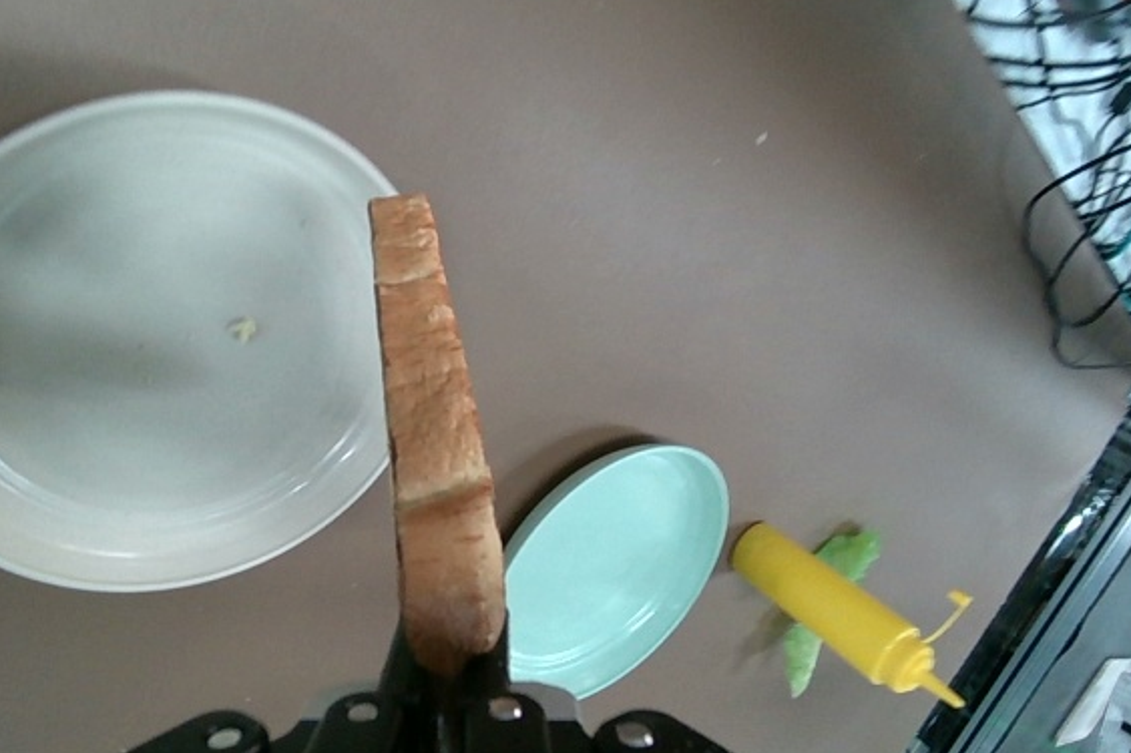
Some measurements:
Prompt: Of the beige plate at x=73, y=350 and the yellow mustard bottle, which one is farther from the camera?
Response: In this photo, of the yellow mustard bottle and the beige plate at x=73, y=350, the more distant one is the yellow mustard bottle.

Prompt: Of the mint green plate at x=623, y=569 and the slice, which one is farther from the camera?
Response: In this photo, of the slice and the mint green plate at x=623, y=569, the more distant one is the mint green plate.

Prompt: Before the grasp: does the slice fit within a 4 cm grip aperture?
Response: Yes.

